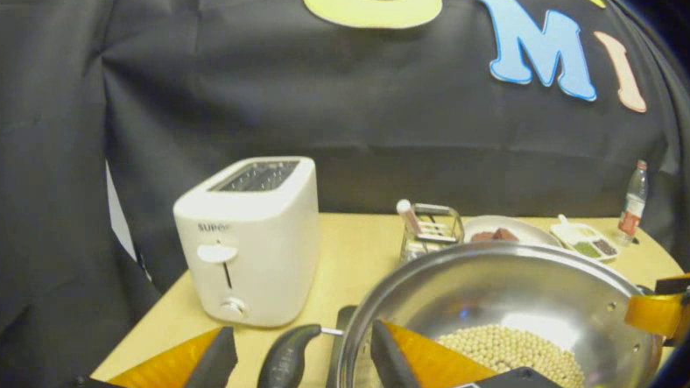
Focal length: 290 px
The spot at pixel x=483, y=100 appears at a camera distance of 0.585 metres.
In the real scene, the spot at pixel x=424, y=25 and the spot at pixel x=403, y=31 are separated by 0.061 metres, point to point.
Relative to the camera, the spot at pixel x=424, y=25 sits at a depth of 0.533 metres.
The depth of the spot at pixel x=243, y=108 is 0.587 metres.
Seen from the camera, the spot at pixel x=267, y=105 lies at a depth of 0.588 metres.
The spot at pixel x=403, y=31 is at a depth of 0.539 metres.
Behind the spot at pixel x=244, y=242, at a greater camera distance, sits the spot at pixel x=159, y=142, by 0.333 metres.
